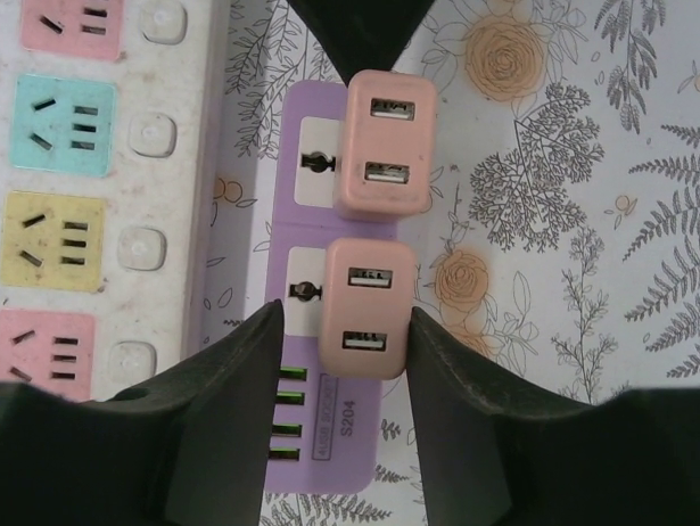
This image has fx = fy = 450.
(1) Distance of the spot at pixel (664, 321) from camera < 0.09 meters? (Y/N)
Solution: N.
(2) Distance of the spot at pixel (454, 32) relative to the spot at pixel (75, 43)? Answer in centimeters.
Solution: About 15.8 centimeters.
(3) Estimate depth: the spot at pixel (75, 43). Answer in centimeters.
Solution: About 15.8 centimeters.
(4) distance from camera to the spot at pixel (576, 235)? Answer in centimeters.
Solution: About 21.7 centimeters.
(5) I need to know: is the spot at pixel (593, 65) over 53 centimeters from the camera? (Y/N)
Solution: N.
